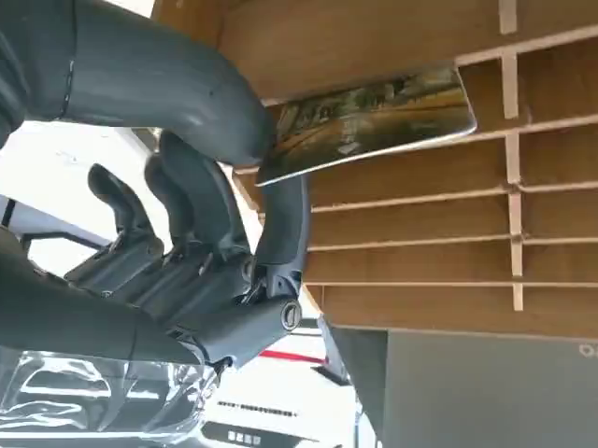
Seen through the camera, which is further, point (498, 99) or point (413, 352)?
point (413, 352)

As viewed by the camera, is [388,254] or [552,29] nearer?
[552,29]

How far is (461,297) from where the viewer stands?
0.197 m

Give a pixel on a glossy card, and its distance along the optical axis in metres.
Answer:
(368,122), 0.109 metres

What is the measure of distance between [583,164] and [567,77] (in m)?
0.028

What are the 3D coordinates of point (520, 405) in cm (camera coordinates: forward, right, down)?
(30.9, 16.3, 13.4)

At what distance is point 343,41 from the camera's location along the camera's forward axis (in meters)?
0.129

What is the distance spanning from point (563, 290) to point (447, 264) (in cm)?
5.0

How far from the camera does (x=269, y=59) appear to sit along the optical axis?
14.1 cm

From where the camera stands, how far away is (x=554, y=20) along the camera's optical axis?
101mm

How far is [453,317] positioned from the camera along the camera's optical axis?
0.640 ft

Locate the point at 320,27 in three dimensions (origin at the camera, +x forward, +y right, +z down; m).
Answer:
(0.136, 0.007, -0.066)

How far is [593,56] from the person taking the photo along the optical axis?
11.8 centimetres

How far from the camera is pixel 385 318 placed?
20.9 cm

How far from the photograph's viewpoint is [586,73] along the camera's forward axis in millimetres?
117

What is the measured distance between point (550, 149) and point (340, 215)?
0.082m

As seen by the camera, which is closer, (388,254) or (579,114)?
(579,114)
